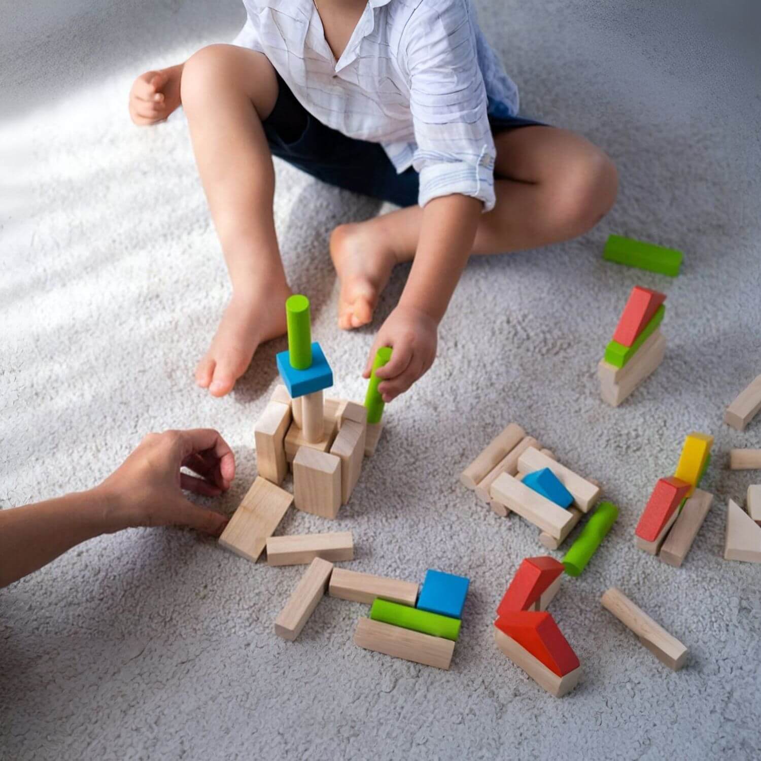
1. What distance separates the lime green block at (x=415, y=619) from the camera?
45.7 inches
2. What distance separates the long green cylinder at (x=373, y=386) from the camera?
48.9 inches
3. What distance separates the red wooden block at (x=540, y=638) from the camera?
43.1 inches
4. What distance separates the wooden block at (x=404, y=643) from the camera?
45.1 inches
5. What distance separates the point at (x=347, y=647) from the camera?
45.8 inches
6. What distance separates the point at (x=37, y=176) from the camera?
60.3 inches
